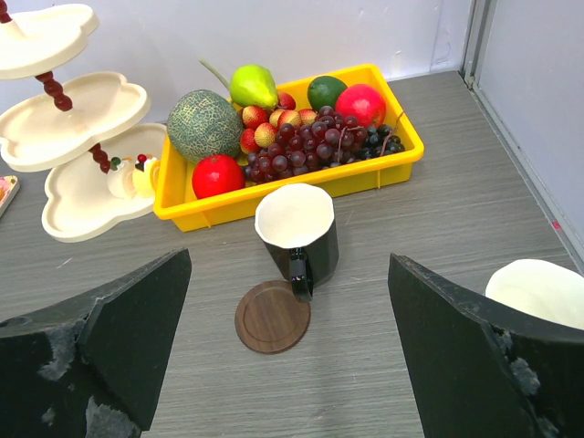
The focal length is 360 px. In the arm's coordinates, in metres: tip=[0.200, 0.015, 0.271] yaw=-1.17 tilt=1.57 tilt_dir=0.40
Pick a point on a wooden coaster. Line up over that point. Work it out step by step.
Wooden coaster: at (272, 319)
Spot straight below the gripper: (347, 407)
Error right in the image ≈ -0.078 m
Error up in the image ≈ 0.094 m
Image right, in the arm's axes = (cos(yaw), sin(yaw)) = (cos(-1.17), sin(-1.17)) = (0.390, -0.921)
Image up, in the arm's axes = (-sin(yaw), cos(yaw)) = (0.921, 0.390)
Move = error right × image right + error up × image up = -0.078 × (0.390, -0.921) + 0.094 × (0.921, 0.390) = (0.056, 0.108) m
Target = tip + move = (0.200, 0.015) + (0.056, 0.108) = (0.256, 0.123) m
Length of the move = √(0.056² + 0.108²) = 0.122 m
Already lined up (within 0.02 m)? 0.122 ≥ 0.02, so no
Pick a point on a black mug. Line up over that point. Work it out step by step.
Black mug: at (295, 216)
Spot straight below the gripper: (347, 407)
Error right in the image ≈ -0.032 m
Error up in the image ≈ 0.166 m
Image right, in the arm's axes = (cos(yaw), sin(yaw)) = (cos(-1.17), sin(-1.17)) = (0.390, -0.921)
Image up, in the arm's axes = (-sin(yaw), cos(yaw)) = (0.921, 0.390)
Move = error right × image right + error up × image up = -0.032 × (0.390, -0.921) + 0.166 × (0.921, 0.390) = (0.140, 0.094) m
Target = tip + move = (0.200, 0.015) + (0.140, 0.094) = (0.340, 0.109) m
Length of the move = √(0.140² + 0.094²) = 0.169 m
Already lined up (within 0.02 m)? 0.169 ≥ 0.02, so no
